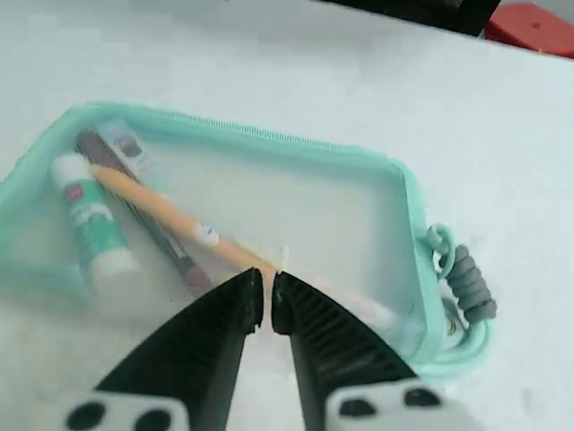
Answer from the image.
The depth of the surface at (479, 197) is 0.261 m.
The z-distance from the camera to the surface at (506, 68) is 0.351 m.
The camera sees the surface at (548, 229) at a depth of 0.253 m.
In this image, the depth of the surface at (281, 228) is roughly 0.236 m.
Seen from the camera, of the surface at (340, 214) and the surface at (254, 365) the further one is the surface at (340, 214).
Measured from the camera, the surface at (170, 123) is 0.261 m away.
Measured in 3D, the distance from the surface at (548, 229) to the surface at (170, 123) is 0.248 m.
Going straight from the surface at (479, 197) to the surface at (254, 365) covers 0.175 m.
